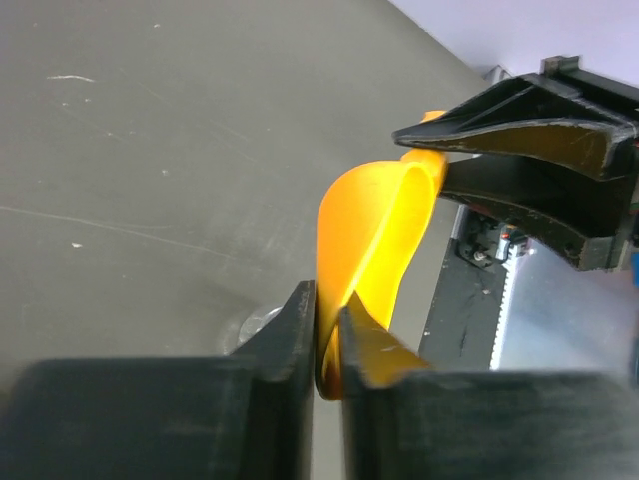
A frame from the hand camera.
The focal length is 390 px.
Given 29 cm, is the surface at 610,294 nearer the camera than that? no
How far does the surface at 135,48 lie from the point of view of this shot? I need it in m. 0.441 m, roughly.
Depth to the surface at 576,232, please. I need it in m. 0.184 m or so.
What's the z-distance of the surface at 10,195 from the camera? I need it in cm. That's 35.4 cm.
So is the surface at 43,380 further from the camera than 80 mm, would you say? no
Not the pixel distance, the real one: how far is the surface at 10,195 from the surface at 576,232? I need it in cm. Just about 44.4 cm.
